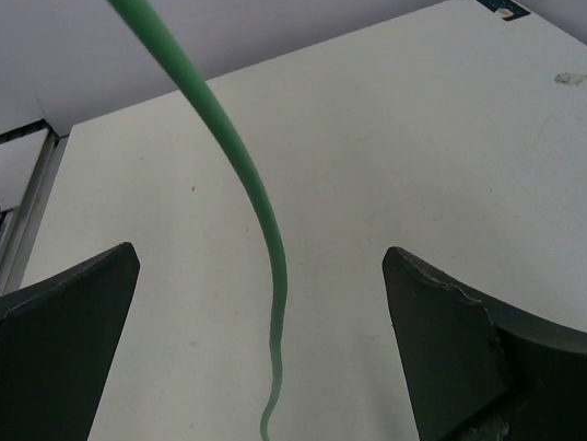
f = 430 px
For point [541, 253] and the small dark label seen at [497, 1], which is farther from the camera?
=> Looks like the small dark label seen at [497, 1].
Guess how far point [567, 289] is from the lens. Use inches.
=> The camera is 12.7 in from point [567, 289].
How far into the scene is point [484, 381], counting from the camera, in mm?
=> Estimated at 85 mm.
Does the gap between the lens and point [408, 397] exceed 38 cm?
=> No
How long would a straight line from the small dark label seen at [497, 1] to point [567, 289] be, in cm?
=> The distance is about 47.8 cm.
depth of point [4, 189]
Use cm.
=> Approximately 59.9 cm.
